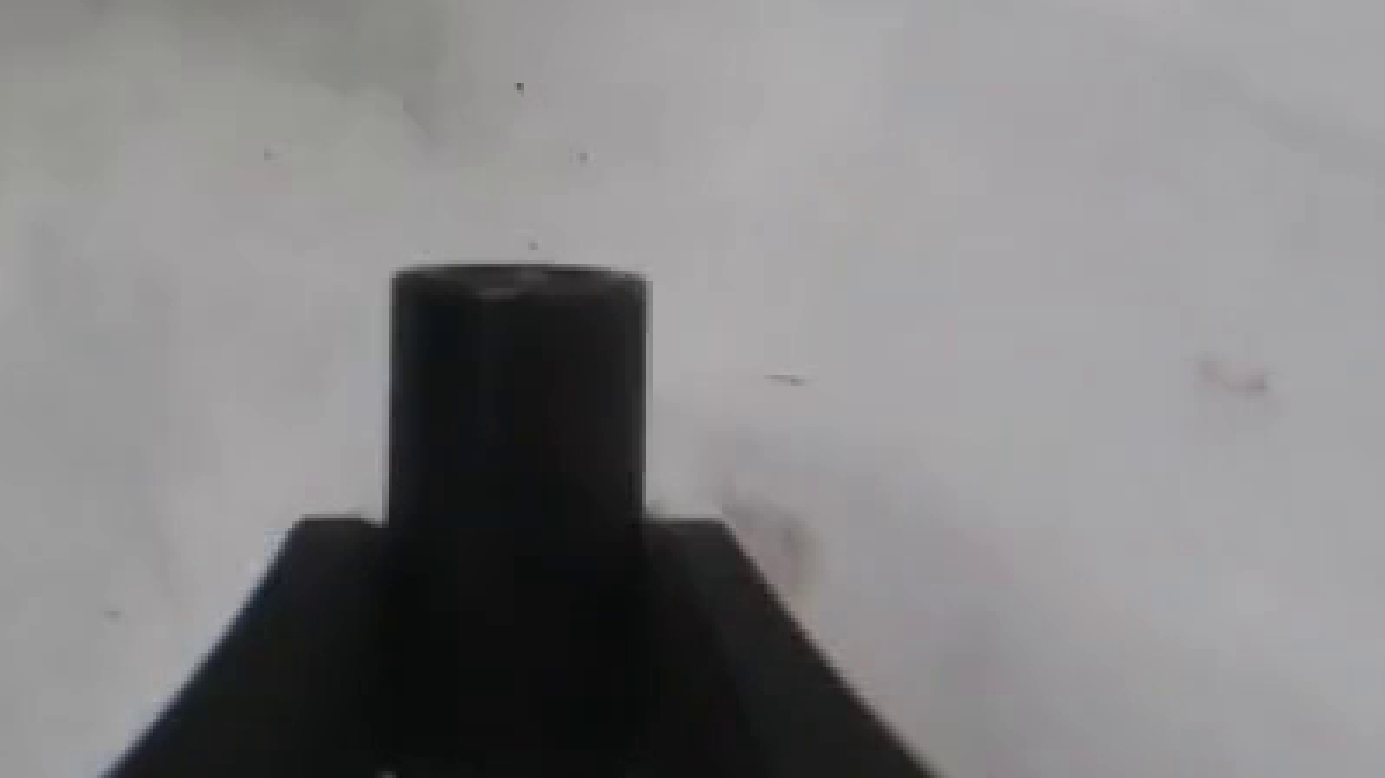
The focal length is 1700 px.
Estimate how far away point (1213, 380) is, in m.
0.26
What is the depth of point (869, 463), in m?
0.25
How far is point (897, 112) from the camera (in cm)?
26.5
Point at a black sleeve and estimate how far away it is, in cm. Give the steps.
Pixel: (515, 460)
Opposite edges: (387, 536), (643, 536)
Apparent size = 643 − 387 = 256 px
Real size ≈ 1.7 cm
Depth = focal length × real size / apparent size = 1700 × 1.7 / 256 = 11.3 cm
